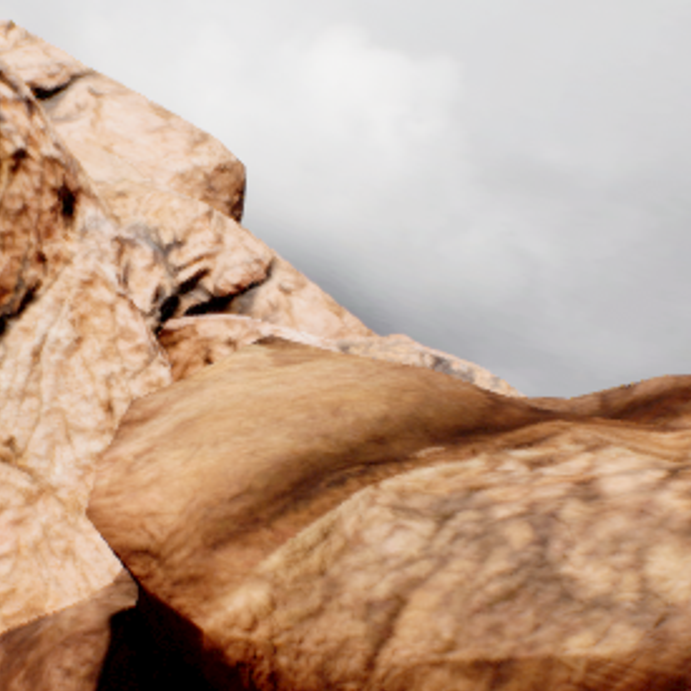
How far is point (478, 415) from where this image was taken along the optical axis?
19.2ft

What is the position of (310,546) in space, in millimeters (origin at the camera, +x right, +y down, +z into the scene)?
(-194, 995, 3926)

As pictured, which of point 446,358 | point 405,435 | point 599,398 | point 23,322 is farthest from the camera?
point 446,358

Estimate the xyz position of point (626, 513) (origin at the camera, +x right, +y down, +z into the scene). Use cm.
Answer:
(124, 77, 381)

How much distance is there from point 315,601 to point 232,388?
87.3 inches

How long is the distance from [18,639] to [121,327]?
25.0m

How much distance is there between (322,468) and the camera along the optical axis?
4.36 metres

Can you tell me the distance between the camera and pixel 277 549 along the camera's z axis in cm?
389

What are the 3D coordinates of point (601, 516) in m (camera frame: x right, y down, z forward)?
(1.14, 0.79, 3.84)

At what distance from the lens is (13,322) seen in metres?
28.1

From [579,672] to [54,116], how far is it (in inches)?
2855

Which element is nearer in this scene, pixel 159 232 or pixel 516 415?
pixel 516 415

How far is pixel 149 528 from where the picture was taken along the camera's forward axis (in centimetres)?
411

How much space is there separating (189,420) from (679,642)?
2969mm

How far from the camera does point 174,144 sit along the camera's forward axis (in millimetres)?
68846

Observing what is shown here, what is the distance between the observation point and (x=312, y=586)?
12.5 ft

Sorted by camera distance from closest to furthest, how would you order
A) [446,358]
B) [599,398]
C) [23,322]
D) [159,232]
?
[599,398]
[23,322]
[159,232]
[446,358]

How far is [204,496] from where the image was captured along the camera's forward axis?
4123mm

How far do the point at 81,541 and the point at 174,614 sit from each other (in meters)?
26.3

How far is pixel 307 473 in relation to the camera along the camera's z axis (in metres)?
4.30

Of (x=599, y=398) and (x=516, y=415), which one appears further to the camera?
(x=599, y=398)

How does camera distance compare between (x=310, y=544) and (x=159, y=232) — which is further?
(x=159, y=232)

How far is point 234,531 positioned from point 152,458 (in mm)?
912
